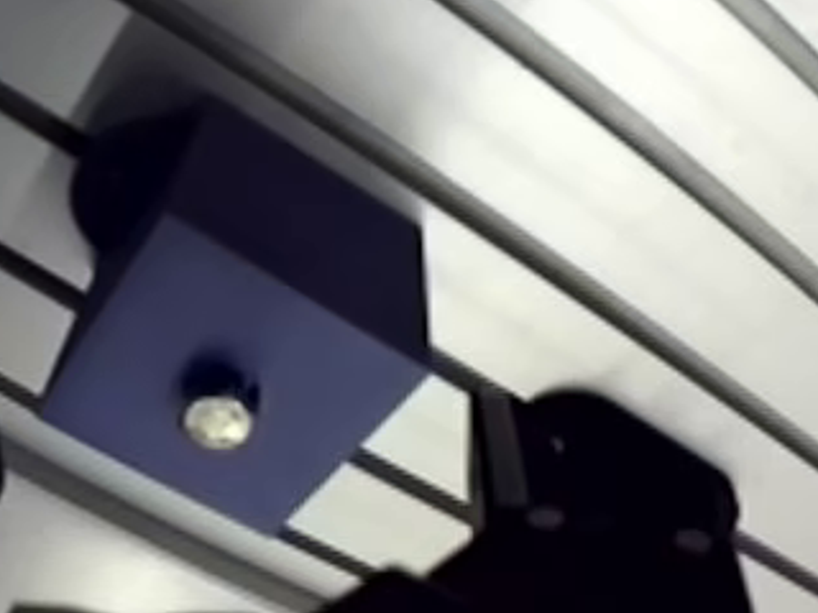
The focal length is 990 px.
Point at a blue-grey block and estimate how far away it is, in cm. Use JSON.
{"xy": [259, 274], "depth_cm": 22.0}
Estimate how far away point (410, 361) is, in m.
0.234
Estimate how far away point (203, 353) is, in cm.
23.1
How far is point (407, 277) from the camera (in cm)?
26.3
